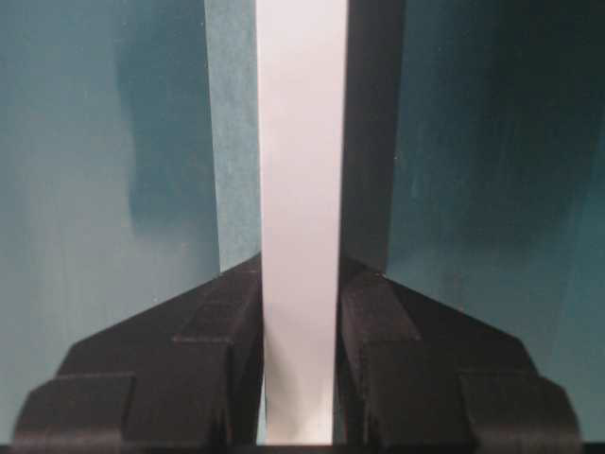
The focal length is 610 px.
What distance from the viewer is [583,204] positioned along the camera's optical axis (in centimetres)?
15.4

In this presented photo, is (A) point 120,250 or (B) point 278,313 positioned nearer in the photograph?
(B) point 278,313

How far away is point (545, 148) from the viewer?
0.487 ft

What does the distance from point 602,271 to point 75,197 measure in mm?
138

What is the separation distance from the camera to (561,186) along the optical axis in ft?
0.499

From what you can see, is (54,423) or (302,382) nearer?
(54,423)

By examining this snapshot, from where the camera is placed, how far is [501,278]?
163mm

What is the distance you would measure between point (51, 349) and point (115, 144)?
0.068m

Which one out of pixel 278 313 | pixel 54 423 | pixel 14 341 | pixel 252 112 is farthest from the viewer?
pixel 14 341

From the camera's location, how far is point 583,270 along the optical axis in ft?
0.528

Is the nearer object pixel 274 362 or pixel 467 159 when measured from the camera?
pixel 274 362

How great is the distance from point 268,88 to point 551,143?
0.079m

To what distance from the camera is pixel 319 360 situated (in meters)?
0.123

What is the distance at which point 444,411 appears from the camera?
73mm

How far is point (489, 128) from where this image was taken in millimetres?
147

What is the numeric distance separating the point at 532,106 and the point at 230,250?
3.23 inches

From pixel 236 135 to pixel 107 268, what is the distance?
0.054m

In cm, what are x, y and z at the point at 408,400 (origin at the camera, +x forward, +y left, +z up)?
(7.5, -1.3, -2.0)

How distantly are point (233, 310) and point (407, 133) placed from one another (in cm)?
7.0

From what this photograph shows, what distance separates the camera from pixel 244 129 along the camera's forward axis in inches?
5.69

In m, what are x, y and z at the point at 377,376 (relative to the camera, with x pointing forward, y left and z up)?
(0.079, -0.010, -0.018)

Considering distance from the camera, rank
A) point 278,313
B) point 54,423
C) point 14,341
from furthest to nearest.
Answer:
point 14,341 > point 278,313 > point 54,423

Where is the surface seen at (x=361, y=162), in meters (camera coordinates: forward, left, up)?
(0.151, -0.015, 0.018)
